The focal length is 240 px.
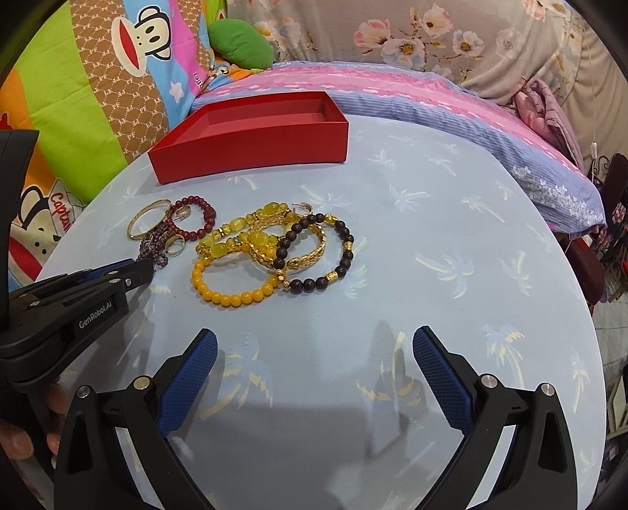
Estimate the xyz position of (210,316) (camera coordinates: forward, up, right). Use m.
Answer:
(0.145, -0.034, -0.068)

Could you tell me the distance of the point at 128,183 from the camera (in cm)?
27.0

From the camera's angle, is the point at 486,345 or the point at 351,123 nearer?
the point at 486,345

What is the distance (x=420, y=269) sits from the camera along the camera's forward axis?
0.166 m

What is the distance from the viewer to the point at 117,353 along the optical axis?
12.1 cm

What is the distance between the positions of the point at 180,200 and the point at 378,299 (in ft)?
0.732

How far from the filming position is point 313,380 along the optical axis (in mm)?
120

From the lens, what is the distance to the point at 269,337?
0.447 ft

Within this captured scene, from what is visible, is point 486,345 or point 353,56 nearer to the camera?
point 486,345

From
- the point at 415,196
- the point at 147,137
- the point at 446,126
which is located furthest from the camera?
the point at 446,126

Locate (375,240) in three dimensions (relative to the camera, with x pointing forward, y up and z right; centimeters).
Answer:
(18.5, 1.8, 4.7)

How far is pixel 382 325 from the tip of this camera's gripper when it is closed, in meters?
0.041

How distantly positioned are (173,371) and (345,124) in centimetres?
25.8

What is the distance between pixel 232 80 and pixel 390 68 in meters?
0.737

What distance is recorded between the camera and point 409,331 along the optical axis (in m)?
0.136

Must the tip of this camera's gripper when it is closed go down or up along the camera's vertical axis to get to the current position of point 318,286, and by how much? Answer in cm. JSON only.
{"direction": "up", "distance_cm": 2.2}

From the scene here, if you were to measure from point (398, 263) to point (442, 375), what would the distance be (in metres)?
0.102

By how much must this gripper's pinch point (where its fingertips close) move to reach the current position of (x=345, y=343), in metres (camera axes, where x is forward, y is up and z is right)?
(0.004, -0.009, 0.016)

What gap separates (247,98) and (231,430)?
495 mm

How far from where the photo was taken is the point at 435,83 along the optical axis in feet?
2.362

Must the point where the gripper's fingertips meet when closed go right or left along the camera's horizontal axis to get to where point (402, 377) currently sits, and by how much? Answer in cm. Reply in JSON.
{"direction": "right", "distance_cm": 4.7}

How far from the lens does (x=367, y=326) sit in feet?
0.459

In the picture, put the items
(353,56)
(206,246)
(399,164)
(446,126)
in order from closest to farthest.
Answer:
(206,246), (399,164), (446,126), (353,56)

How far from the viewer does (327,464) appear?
90mm

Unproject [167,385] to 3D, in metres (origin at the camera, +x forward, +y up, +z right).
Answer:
(0.063, -0.041, -0.050)

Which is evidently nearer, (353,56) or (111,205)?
(111,205)

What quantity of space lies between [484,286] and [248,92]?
23.44 inches
